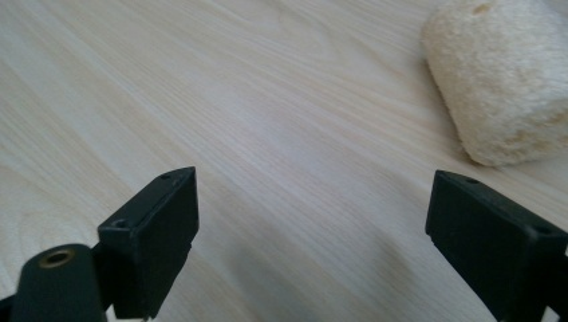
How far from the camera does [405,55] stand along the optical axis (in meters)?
0.17

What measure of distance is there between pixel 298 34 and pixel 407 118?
0.09m

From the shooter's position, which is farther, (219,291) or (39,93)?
(39,93)

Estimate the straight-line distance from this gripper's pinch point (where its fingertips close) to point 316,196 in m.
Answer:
0.02

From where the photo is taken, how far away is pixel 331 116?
0.15 meters

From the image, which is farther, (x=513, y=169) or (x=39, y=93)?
(x=39, y=93)

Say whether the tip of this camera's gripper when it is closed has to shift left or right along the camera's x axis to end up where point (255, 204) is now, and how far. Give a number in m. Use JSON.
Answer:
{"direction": "left", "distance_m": 0.021}

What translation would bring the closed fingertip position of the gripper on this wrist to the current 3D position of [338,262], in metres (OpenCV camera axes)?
(0.013, 0.031, 0.001)

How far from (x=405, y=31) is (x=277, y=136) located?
0.377ft

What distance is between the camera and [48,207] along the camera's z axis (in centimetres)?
12.7

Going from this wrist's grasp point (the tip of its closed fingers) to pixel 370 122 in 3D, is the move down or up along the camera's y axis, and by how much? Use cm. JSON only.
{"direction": "up", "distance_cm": 2.8}

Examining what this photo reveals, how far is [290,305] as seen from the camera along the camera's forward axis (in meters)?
0.11

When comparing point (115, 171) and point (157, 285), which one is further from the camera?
point (115, 171)

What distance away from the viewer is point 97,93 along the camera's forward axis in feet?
0.53

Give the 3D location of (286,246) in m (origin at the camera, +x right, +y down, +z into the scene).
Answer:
(0.001, 0.034, 0.117)

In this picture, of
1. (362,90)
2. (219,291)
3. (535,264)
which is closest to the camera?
(535,264)

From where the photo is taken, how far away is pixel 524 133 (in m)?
0.11

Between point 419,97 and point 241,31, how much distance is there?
0.12m

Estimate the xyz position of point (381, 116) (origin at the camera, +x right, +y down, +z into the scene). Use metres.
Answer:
(0.051, -0.024, 0.150)

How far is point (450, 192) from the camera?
0.08 meters

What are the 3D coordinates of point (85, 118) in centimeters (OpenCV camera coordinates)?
(-10.4, -2.3, 15.1)

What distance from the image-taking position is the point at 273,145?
0.463 ft

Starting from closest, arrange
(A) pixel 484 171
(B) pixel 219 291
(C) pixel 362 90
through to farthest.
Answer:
(B) pixel 219 291, (A) pixel 484 171, (C) pixel 362 90

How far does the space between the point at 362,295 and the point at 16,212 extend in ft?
0.49

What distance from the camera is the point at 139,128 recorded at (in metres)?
0.15

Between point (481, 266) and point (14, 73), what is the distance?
242 millimetres
